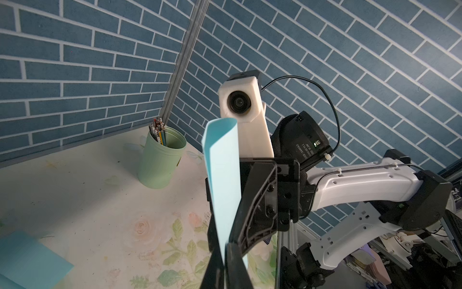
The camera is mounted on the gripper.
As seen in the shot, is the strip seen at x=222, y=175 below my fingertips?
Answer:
no
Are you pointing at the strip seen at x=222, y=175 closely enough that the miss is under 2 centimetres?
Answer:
no
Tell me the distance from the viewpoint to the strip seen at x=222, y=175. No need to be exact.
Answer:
approx. 8 centimetres
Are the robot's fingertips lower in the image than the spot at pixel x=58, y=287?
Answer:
no
